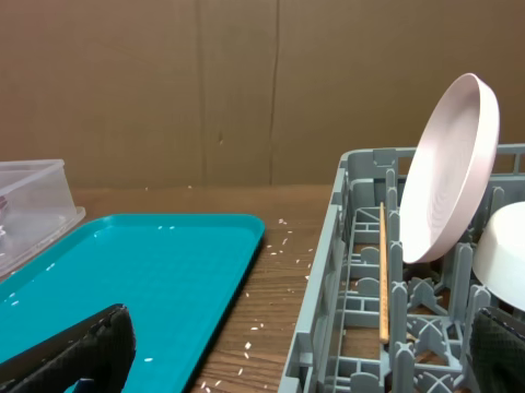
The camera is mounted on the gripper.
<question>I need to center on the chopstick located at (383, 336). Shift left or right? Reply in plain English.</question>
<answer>It's right for the chopstick located at (383, 336).</answer>
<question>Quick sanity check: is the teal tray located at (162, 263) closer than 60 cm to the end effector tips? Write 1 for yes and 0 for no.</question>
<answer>1</answer>
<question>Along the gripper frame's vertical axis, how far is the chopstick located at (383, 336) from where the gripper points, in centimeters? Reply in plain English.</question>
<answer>It's 14.4 cm down.</answer>
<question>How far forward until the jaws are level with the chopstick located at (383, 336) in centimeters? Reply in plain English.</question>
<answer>Estimated 13.3 cm.</answer>
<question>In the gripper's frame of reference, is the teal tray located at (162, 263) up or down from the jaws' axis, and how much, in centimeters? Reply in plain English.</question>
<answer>It's 19.8 cm down in the gripper's frame.</answer>
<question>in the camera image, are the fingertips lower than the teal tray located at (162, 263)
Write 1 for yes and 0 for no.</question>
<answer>1.</answer>
